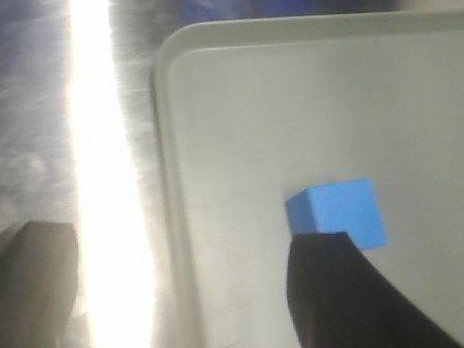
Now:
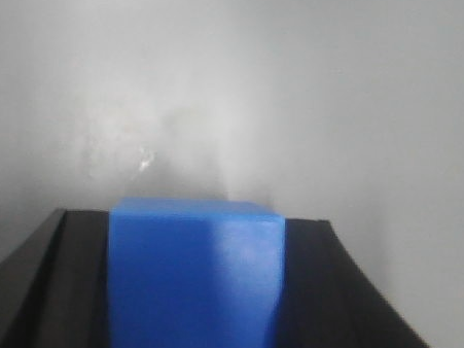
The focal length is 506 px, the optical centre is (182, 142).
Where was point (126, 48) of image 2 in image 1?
[277, 110]
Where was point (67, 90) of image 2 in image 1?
[249, 131]
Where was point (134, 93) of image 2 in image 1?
[283, 133]
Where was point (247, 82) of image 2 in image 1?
[342, 128]
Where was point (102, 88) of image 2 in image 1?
[266, 130]
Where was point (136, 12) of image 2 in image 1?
[280, 92]
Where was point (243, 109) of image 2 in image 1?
[342, 141]
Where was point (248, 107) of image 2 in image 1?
[345, 140]
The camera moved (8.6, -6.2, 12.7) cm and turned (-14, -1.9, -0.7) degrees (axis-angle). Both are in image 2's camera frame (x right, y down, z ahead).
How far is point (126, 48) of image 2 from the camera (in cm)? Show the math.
Match in image 1: (277, 110)
Lens distortion: small
Without the rotation = (277, 110) rotated by (14, 1.9, 0.7) degrees = (301, -18)
Shift in x = 301 - 126 = 175 px
Pixels from centre = 301 - 182 = 119 px
Depth = (focal length · move right - pixels from centre · move ahead) / shift = (506 · 8.6 - 119 · 12.7) / 175 = (4351.6 - 1511.3) / 175 = 2840.3 / 175 = 16.2 cm
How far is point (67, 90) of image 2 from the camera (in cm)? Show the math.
Match in image 1: (249, 131)
Lens distortion: small
Without the rotation = (249, 131) rotated by (14, 1.9, 0.7) degrees = (270, 5)
Shift in x = 270 - 67 = 203 px
Pixels from centre = 270 - 182 = 88 px
Depth = (focal length · move right - pixels from centre · move ahead) / shift = (506 · 8.6 - 88 · 12.7) / 203 = (4351.6 - 1117.6) / 203 = 3234 / 203 = 15.9 cm
